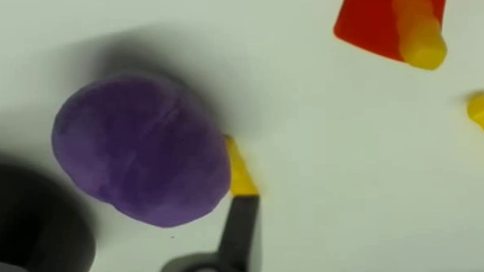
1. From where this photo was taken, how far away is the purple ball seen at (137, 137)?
26.6 centimetres
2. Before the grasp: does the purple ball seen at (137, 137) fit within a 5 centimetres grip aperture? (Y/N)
N
